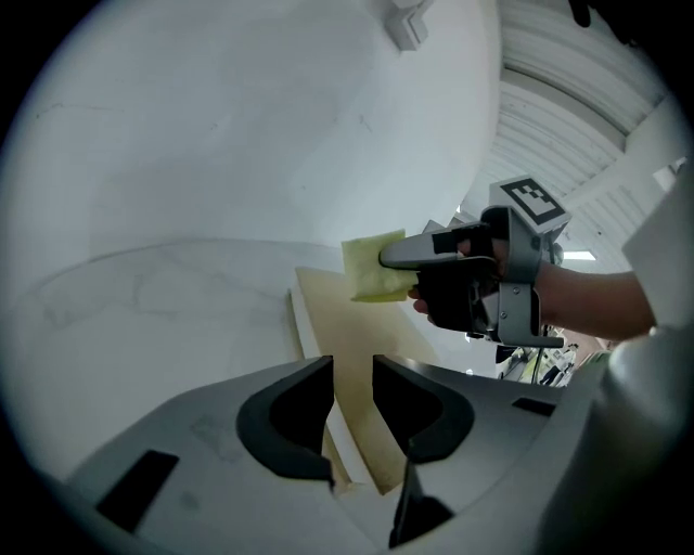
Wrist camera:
* **range delta the spot at (x=331, y=146) minus the spot at (x=419, y=278):** 11.4 cm
* **the spot at (x=225, y=361) → the spot at (x=360, y=296) length:** 14.4 cm
* **the spot at (x=349, y=213) depth from viewpoint:** 44.4 cm
